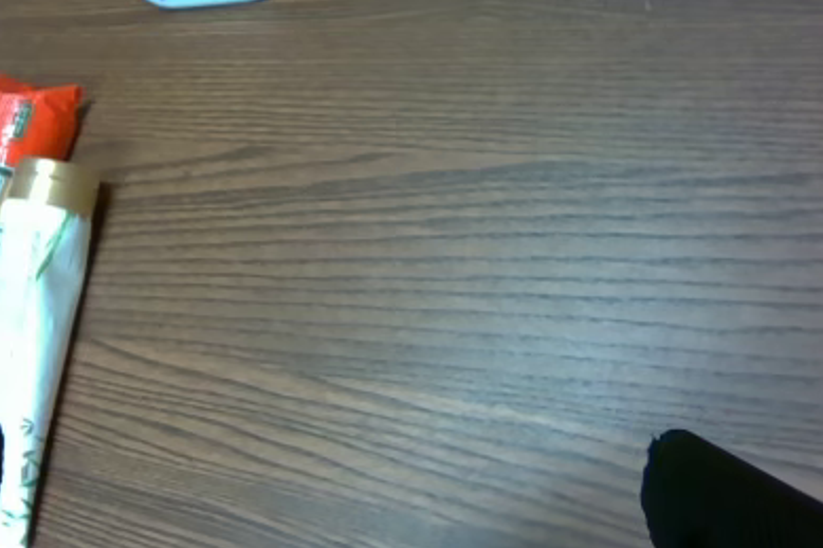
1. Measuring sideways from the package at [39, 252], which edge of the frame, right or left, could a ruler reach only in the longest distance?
Right.
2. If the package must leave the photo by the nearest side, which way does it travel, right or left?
Left.
